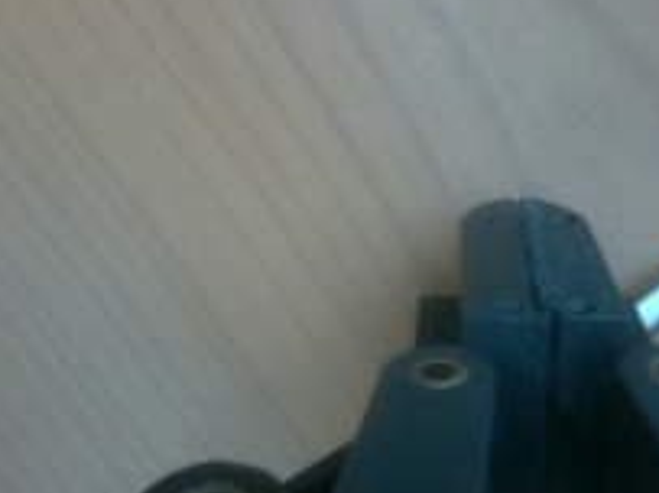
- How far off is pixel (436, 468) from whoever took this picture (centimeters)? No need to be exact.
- Pixel (436, 468) sits about 6 centimeters away.
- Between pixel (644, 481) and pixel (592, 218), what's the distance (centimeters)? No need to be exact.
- Somewhere around 6 centimeters.
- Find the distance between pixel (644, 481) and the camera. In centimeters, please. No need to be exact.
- I'd say 6 centimeters.
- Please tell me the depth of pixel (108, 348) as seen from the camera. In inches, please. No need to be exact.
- About 4 inches from the camera.
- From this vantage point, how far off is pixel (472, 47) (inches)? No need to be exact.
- It's roughly 5 inches from the lens.
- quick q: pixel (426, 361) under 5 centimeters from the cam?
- No.
